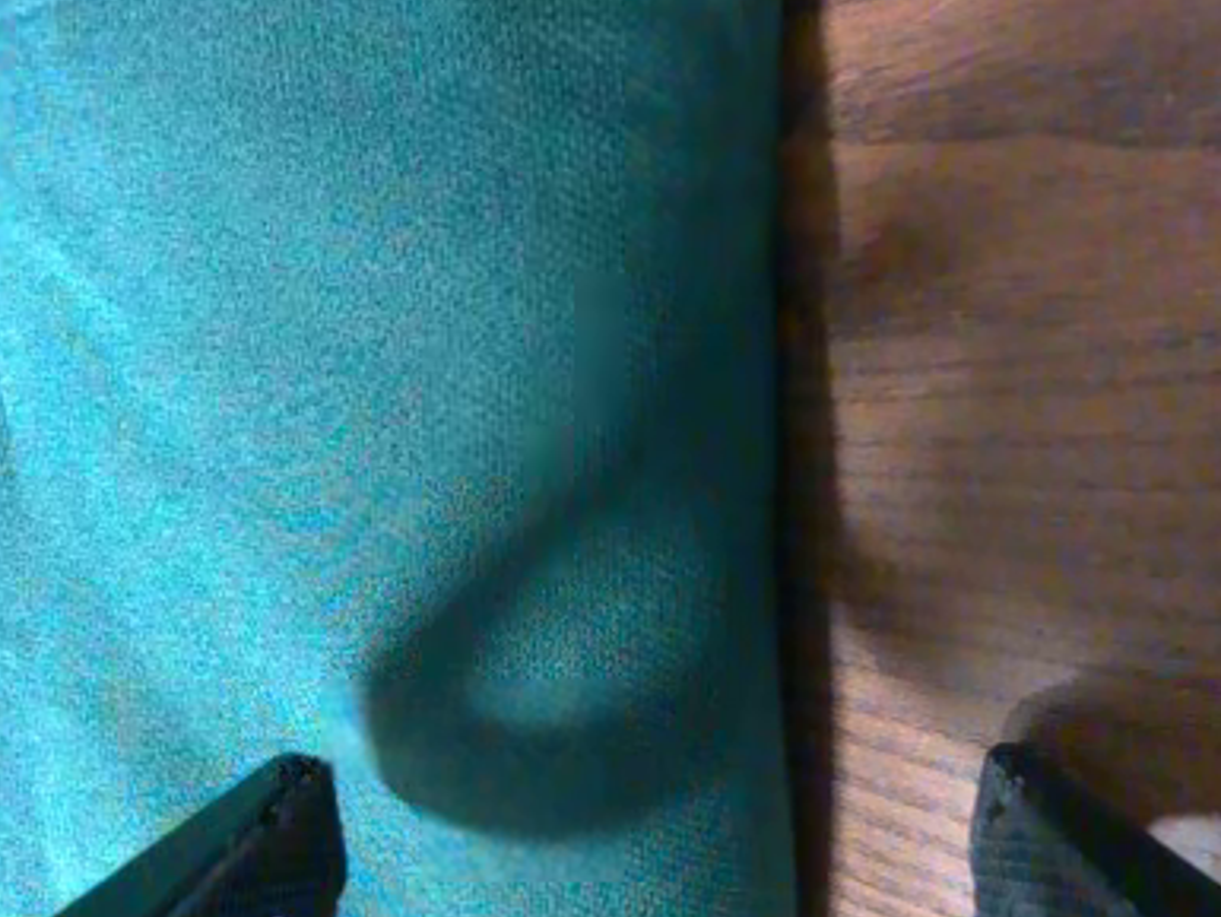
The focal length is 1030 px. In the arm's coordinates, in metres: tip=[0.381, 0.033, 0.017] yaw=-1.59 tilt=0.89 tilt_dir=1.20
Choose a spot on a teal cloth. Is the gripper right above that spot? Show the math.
Teal cloth: pixel (226, 179)
Where the gripper would land: (653, 790)
Offset right in the picture ≈ -0.026 m
Offset up in the picture ≈ 0.056 m
Picture right, in the arm's axes = (cos(yaw), sin(yaw)) = (cos(-1.59), sin(-1.59)) = (-0.019, -1.000)
Picture up, in the arm's axes = (-sin(yaw), cos(yaw)) = (1.000, -0.019)
Move = offset right × picture right + offset up × picture up = -0.026 × (-0.019, -1.000) + 0.056 × (1.000, -0.019) = (0.056, 0.025) m
New position = tip + move = (0.381, 0.033) + (0.056, 0.025) = (0.437, 0.058) m
Distance to move = √(0.056² + 0.025²) = 0.061 m
Lined up (within 0.02 m)? 0.061 ≥ 0.02, so no
